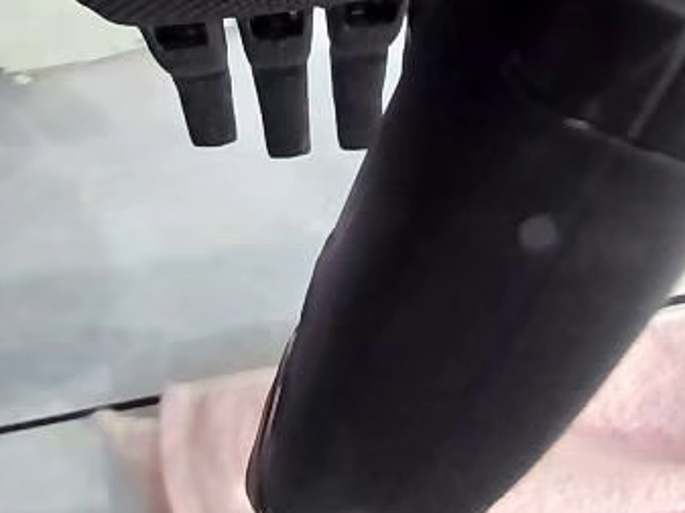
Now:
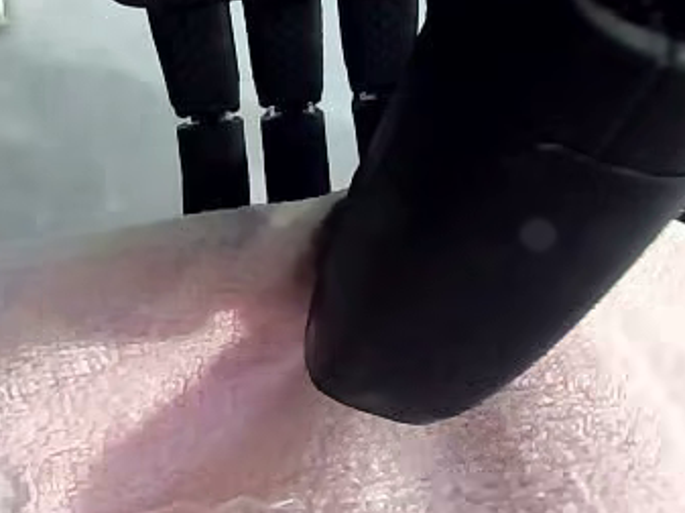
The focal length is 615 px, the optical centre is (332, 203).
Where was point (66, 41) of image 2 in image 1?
hidden
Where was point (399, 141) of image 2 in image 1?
on the gripper
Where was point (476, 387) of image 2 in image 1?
on the gripper
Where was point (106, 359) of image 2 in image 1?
hidden
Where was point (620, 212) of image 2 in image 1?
on the gripper
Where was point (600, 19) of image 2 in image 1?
on the gripper
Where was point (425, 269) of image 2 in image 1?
on the gripper
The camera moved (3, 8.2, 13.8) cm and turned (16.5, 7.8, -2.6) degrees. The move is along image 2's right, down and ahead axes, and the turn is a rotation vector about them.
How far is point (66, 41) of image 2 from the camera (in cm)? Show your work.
In image 1: hidden, so can't triangulate
Depth by eye ≈ 23.5 cm
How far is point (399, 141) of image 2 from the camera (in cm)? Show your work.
In image 1: it moves with the camera, so can't triangulate
Depth by eye ≈ 6.4 cm
